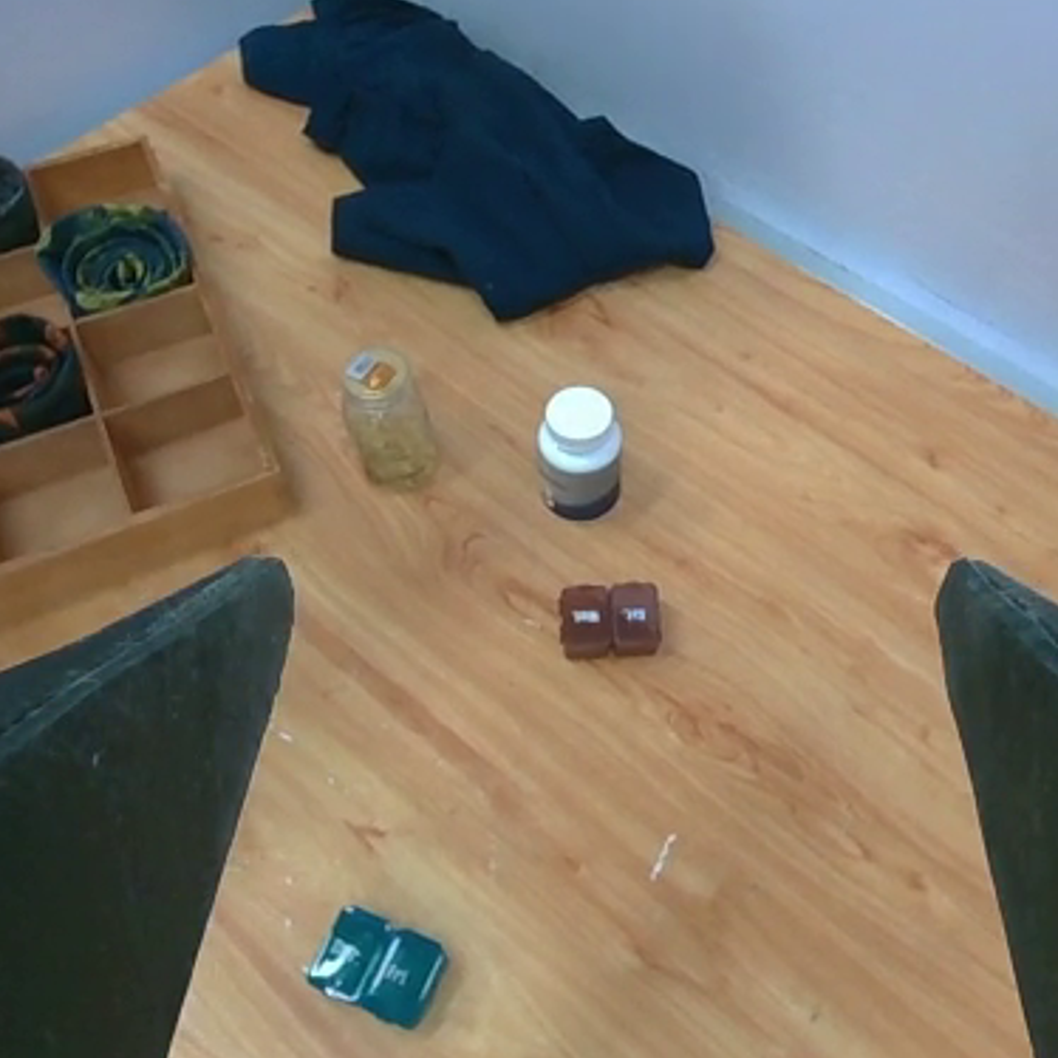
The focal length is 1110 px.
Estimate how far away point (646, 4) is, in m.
0.815
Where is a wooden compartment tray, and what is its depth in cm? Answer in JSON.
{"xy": [168, 473], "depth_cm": 70.5}
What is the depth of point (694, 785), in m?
0.608
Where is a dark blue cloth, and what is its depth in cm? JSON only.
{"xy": [519, 199], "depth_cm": 81.5}
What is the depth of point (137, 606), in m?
0.657
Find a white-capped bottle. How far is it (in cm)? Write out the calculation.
Pixel: (584, 437)
Edge pixels: (538, 454), (620, 454)
Span in pixels = 620 - 538 = 82 px
Real span ~ 4.9 cm
Distance = focal length * real span / span in pixels = 1110 * 4.9 / 82 = 66.3 cm
